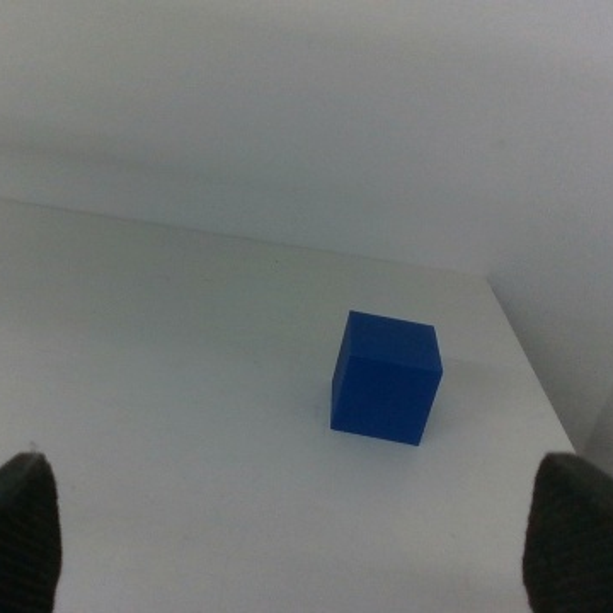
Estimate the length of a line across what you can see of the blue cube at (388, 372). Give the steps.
True size ~ 6.4 cm
Opposite edges: (376, 436), (398, 320)
Apparent size = sqrt((398 - 376)**2 + (436 - 320)**2) = 118 px
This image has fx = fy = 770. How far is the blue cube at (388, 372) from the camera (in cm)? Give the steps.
Distance = focal length * true size / apparent size = 770 * 6.4 / 118 = 41.8 cm
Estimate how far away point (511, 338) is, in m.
0.577
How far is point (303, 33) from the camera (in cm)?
57.0
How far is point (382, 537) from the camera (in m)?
0.370
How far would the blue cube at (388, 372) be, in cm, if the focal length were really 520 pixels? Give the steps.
Distance = focal length * true size / apparent size = 520 * 6.4 / 118 = 28.2 cm
